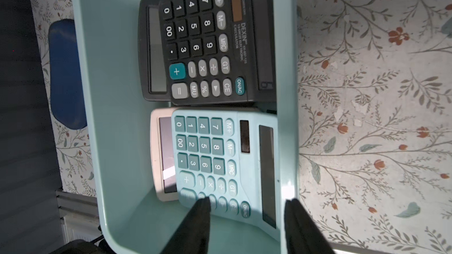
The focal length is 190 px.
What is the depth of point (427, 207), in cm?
22.9
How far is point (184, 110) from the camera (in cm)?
23.7
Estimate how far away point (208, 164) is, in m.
0.232
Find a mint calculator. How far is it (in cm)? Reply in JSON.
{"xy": [226, 145], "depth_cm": 22.0}
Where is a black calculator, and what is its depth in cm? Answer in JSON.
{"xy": [206, 45], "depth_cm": 21.5}
